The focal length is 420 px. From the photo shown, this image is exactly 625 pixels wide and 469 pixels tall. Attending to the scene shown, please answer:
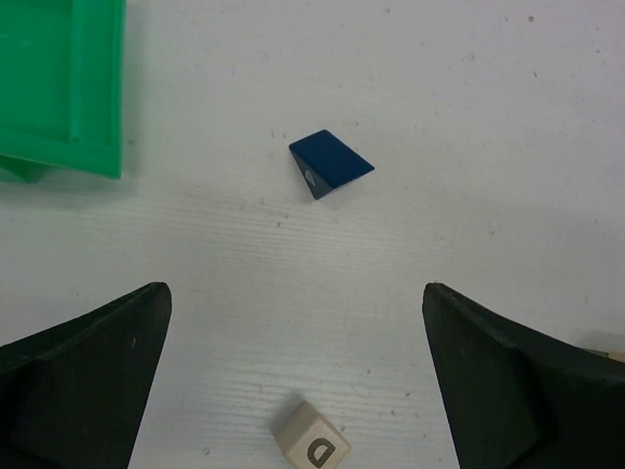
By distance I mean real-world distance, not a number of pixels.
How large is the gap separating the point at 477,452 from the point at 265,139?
222 mm

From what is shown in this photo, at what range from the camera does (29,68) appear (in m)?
0.243

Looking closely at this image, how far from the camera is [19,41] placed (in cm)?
24.3

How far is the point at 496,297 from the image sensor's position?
0.312 metres

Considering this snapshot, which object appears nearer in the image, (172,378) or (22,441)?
(22,441)

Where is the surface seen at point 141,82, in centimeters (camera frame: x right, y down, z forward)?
(-10.5, -9.3, 26.0)

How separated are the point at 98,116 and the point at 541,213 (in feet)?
1.039

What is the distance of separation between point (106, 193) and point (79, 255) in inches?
1.53

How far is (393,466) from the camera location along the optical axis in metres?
0.277

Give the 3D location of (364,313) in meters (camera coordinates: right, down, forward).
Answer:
(0.035, 0.053, 0.282)

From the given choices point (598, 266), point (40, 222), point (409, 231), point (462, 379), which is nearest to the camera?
point (462, 379)

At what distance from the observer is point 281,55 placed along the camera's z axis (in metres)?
0.286

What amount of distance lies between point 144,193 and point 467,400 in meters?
0.215

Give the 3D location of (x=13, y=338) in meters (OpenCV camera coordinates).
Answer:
(-0.164, 0.057, 0.228)

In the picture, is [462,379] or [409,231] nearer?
[462,379]

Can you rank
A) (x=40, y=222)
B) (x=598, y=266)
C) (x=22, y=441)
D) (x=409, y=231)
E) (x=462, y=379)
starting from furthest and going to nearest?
(x=598, y=266)
(x=409, y=231)
(x=40, y=222)
(x=462, y=379)
(x=22, y=441)

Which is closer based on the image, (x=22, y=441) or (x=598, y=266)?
(x=22, y=441)

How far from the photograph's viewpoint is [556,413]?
0.220 feet

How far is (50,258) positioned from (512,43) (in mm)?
368

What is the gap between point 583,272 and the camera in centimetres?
33.8

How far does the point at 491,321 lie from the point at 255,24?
0.257m

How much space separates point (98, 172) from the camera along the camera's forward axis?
0.703 feet

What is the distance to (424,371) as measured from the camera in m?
0.290
